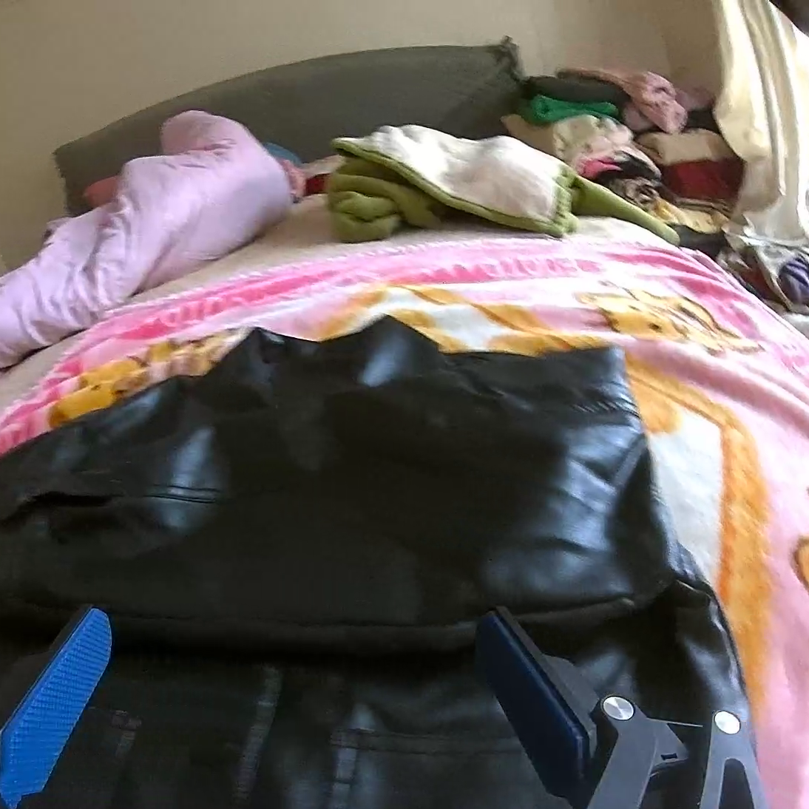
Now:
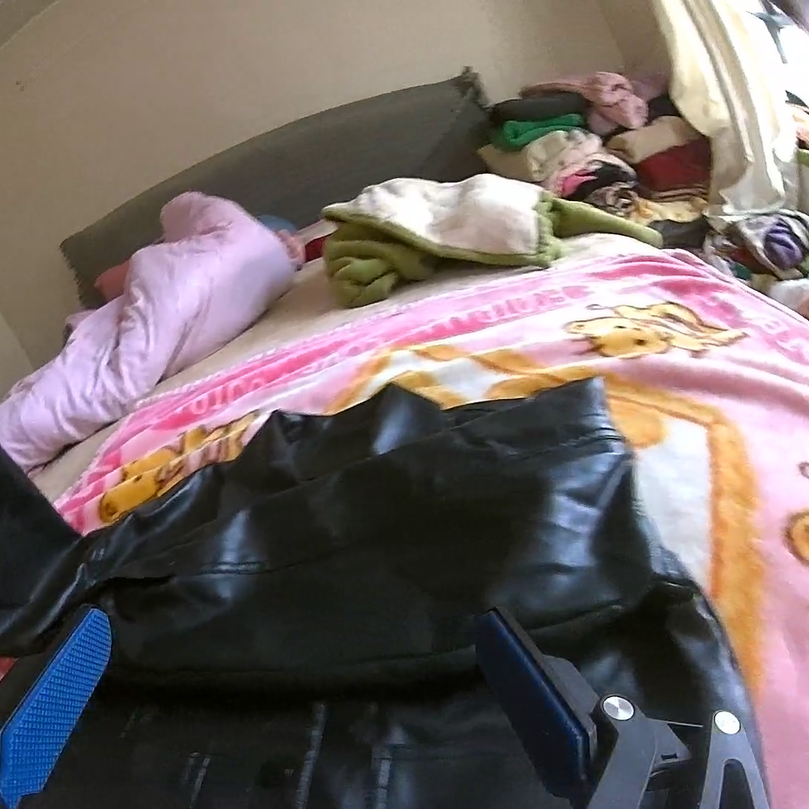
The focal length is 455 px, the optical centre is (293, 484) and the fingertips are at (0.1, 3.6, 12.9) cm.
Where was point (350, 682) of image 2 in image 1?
[311, 647]
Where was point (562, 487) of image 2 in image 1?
[577, 454]
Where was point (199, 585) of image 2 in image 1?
[144, 509]
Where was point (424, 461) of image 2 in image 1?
[421, 401]
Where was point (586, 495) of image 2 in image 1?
[602, 468]
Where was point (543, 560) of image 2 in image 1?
[552, 534]
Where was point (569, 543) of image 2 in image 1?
[582, 518]
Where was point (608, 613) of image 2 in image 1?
[617, 607]
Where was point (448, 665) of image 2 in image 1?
[433, 642]
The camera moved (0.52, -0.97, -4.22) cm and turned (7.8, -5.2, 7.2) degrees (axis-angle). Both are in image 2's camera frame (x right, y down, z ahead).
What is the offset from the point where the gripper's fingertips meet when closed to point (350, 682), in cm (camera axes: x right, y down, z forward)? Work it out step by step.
In image 1: (311, 647)
Lens distortion: too large to triangulate
Depth by eye ≈ 20.9 cm
Right of the camera ≈ 2.9 cm
Down from the camera ≈ 9.8 cm
Offset = (right, down, depth) − fingertips = (2.9, 9.8, 20.9) − (0.1, 3.6, 12.9) = (2.8, 6.2, 8.0) cm
Would the fingertips close on that exact spot? no
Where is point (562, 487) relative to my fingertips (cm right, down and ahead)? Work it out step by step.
In image 1: (577, 454)
Lens distortion: significant, but it mostly cancels in the depth
Corrected for the turn = (577, 454) rotated by (-7.8, 5.2, -7.2) degrees = (634, 476)
Shift in x = 634 − 562 = 72 px
Pixels from centre = 634 − 293 = 341 px
Depth = (focal length × move right − pixels from centre × move ahead) ÷ shift = (455 × 0.52 − 341 × (-4.22)) ÷ 72 = (236.6 − (-1439.02)) ÷ 72 = 1675.62 ÷ 72 = 23.3 cm
Right of the camera ≈ 15.8 cm
Down from the camera ≈ 0.2 cm
Offset = (right, down, depth) − fingertips = (15.8, 0.2, 23.3) − (0.1, 3.6, 12.9) = (15.7, -3.4, 10.4) cm
Would the fingertips close on that exact spot? no
